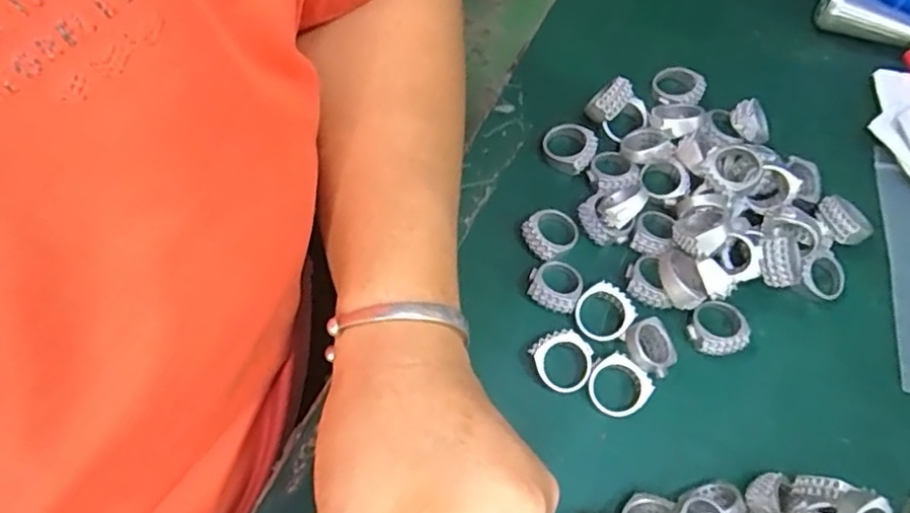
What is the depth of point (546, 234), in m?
0.29
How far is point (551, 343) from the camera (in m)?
0.26
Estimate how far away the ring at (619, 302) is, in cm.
27.5
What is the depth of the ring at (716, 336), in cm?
27.7
